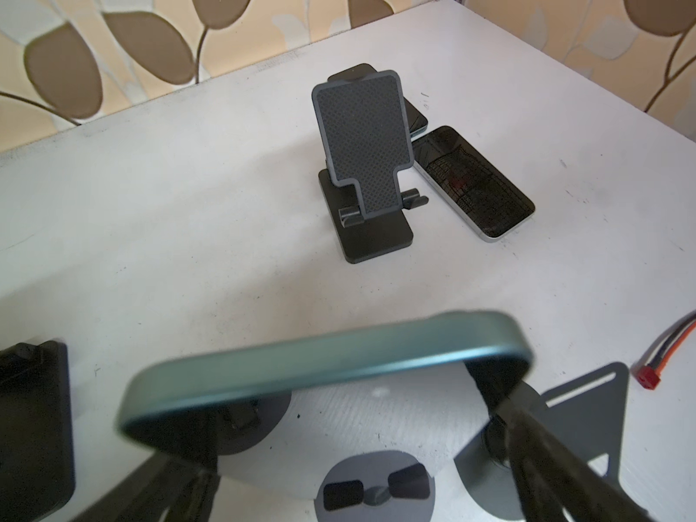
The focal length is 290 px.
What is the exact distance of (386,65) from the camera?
42.9 centimetres

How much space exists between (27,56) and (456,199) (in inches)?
19.61

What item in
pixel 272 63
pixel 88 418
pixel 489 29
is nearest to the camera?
pixel 88 418

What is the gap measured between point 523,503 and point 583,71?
0.622 metres

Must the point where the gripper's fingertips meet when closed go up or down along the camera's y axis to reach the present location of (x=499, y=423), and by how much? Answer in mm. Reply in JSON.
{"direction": "down", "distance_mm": 57}

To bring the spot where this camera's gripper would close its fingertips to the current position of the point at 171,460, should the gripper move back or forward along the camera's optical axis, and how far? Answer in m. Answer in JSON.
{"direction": "back", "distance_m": 0.023}

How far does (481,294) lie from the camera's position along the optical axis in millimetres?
255

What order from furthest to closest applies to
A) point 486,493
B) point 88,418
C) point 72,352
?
point 72,352 > point 88,418 > point 486,493

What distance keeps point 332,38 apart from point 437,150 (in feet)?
0.940

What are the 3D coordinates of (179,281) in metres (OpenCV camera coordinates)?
(-0.152, 0.017, 0.277)

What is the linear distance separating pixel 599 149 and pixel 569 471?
407 millimetres

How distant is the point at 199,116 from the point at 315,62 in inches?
7.20

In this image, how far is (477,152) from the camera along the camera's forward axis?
1.067 ft

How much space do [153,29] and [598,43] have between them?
0.639 meters

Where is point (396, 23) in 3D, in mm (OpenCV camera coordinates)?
(85, -380, 488)

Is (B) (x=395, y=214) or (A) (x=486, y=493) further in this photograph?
(B) (x=395, y=214)

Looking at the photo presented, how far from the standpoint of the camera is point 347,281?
268mm

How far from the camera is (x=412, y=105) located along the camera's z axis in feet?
1.260

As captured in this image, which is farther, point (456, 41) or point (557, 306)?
point (456, 41)

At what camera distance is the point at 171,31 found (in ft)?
1.303

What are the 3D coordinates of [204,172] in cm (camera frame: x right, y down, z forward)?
(-16.0, -9.4, 34.1)

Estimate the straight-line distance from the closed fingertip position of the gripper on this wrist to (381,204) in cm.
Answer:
16.6

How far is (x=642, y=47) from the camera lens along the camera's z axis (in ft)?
1.256

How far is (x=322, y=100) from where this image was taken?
21.1 centimetres

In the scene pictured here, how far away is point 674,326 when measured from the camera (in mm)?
232

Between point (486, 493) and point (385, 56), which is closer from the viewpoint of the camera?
point (486, 493)

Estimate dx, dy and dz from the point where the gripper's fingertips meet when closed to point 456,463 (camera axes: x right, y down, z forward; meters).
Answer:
(0.069, 0.082, 0.102)
